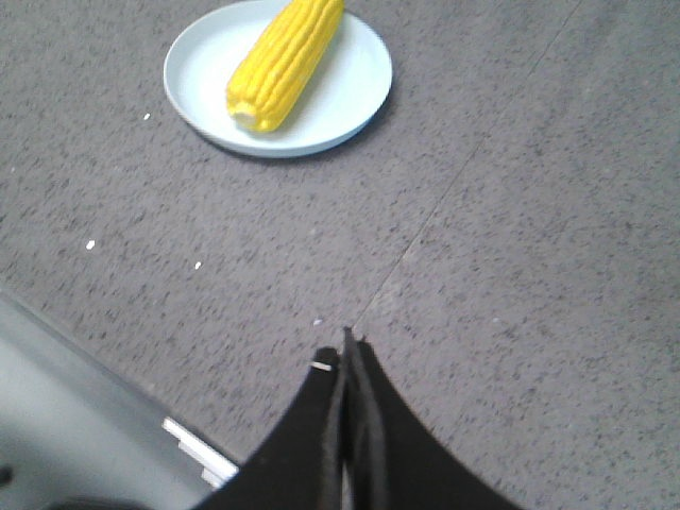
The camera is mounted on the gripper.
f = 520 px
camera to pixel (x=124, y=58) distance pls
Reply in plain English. From the lens, pixel (x=124, y=58) is about 45.8 cm away.
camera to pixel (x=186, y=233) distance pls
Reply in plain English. From the lens, pixel (x=186, y=233) is about 36.0 cm away.
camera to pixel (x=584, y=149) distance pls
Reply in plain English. From the lens, pixel (x=584, y=149) is about 42.6 cm away.
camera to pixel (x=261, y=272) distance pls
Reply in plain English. From the lens, pixel (x=261, y=272) is about 34.6 cm away.
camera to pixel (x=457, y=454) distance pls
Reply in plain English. From the lens, pixel (x=457, y=454) is about 28.9 cm away.
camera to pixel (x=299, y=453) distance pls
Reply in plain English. From the lens, pixel (x=299, y=453) is about 7.4 cm away.
